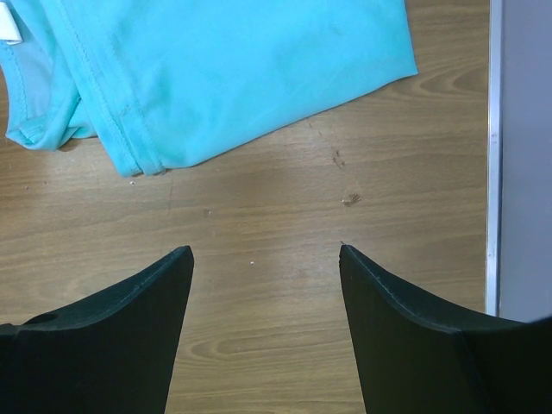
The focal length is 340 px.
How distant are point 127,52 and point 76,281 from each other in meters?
0.199

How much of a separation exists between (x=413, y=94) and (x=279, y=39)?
0.392ft

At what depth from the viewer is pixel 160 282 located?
10.7cm

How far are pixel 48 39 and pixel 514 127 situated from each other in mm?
391

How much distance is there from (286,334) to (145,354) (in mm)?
231

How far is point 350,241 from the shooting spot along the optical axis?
0.298 meters

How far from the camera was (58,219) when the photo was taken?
11.40 inches

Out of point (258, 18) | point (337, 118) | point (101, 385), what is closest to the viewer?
point (101, 385)

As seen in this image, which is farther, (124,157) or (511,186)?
(511,186)

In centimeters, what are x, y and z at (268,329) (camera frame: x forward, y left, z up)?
(30.8, 0.9, -11.0)

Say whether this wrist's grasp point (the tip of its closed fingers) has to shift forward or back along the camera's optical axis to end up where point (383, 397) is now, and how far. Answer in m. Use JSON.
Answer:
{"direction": "back", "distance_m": 0.061}

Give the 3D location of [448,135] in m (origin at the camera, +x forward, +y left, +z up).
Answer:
(0.286, -0.145, 0.062)

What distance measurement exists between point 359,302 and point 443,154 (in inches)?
8.82

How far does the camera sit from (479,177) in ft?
0.957

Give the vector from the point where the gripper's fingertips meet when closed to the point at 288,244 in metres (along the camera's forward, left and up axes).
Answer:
(0.148, -0.015, -0.012)

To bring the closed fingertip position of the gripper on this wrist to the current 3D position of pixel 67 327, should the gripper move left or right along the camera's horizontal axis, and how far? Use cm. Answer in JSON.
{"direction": "left", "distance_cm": 3.5}

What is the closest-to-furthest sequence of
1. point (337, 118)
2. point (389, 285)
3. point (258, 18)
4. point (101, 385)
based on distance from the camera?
point (101, 385)
point (389, 285)
point (258, 18)
point (337, 118)

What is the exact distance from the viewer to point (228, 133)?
0.881 feet

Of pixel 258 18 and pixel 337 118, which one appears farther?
pixel 337 118

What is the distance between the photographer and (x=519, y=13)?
27.9cm

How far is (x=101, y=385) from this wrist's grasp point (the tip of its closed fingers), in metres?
0.086

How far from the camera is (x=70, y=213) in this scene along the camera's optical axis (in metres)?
0.289

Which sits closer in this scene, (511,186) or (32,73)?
(32,73)

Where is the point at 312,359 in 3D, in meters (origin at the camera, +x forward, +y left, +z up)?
(0.313, -0.032, -0.140)

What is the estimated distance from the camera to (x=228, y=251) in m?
0.297

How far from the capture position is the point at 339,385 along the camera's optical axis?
318mm

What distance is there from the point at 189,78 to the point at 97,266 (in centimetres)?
17.9
